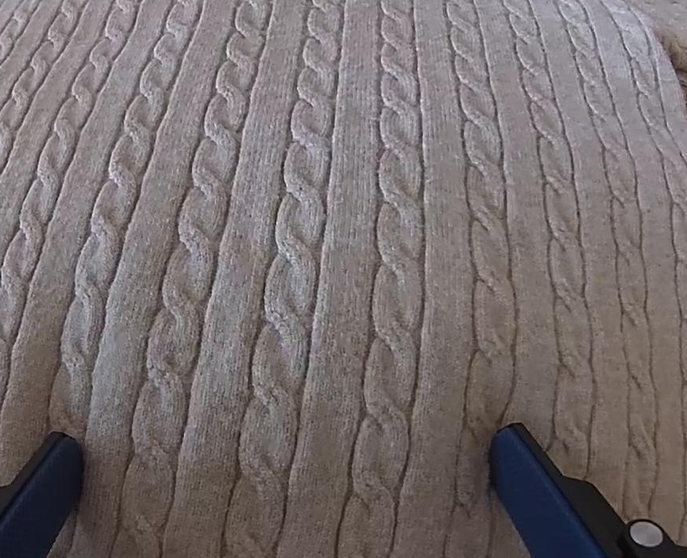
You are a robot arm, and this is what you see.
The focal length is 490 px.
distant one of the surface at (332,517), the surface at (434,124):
the surface at (434,124)
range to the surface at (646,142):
6.0 inches
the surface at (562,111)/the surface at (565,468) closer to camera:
the surface at (565,468)
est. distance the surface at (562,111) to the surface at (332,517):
5.9 inches
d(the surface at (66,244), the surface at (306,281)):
2.7 inches
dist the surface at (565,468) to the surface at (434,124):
4.2 inches
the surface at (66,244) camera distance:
4.8 inches
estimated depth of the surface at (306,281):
4.8 inches
